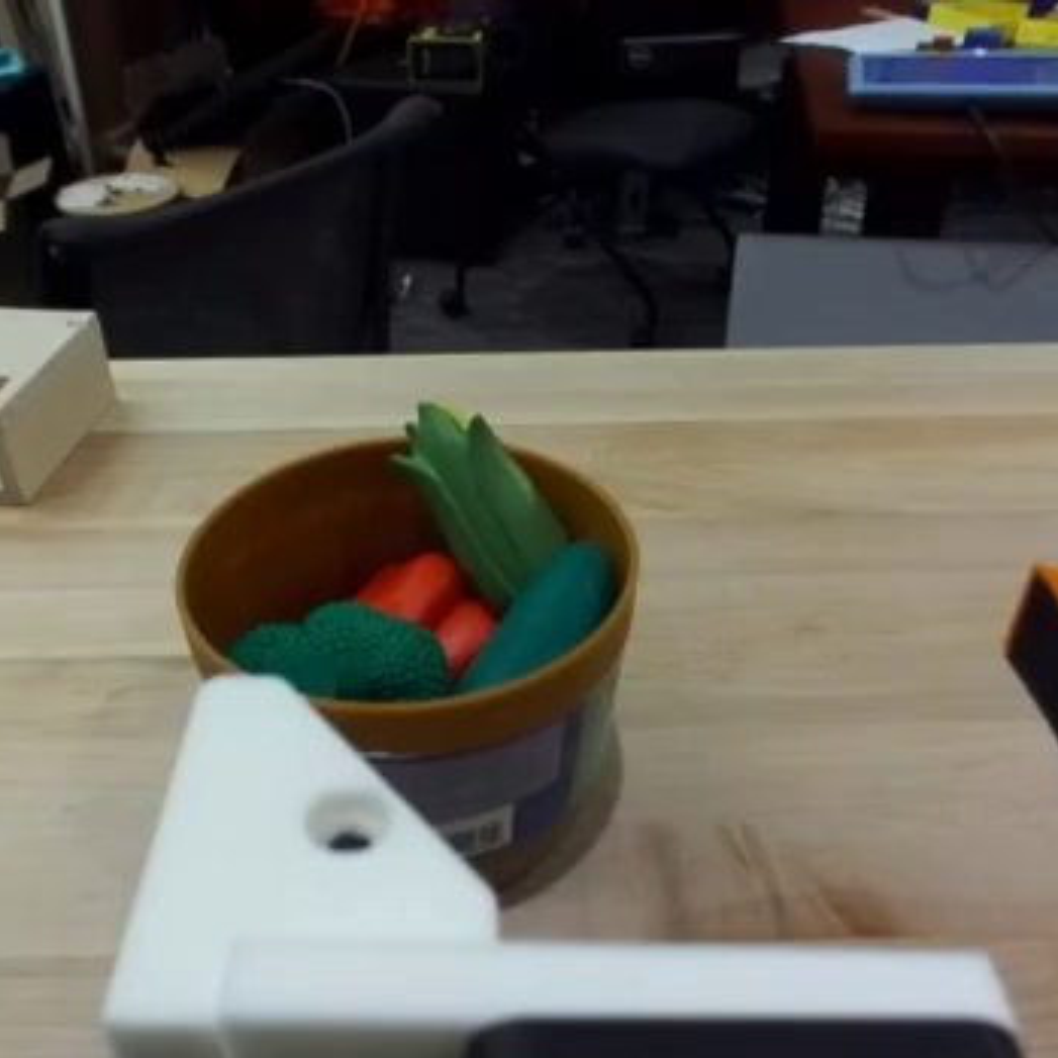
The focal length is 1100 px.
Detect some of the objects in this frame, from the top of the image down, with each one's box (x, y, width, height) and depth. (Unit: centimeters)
- black office chair: [440, 33, 315, 316]; 252.2 cm
- black office chair: [39, 97, 401, 261]; 109.1 cm
- brown bucket: [176, 440, 461, 448]; 30.9 cm
- green toy cucumber: [458, 543, 157, 151]; 33.3 cm
- red toy tomato: [355, 552, 112, 79]; 37.3 cm
- red toy tomato: [434, 600, 63, 76]; 36.7 cm
- green toy broccoli: [230, 603, 222, 97]; 32.1 cm

